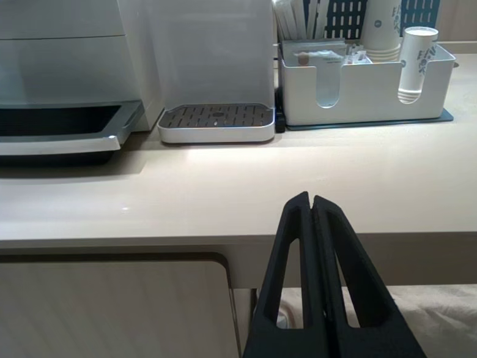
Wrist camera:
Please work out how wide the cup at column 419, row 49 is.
47 millimeters.
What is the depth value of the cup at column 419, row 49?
633 millimeters.
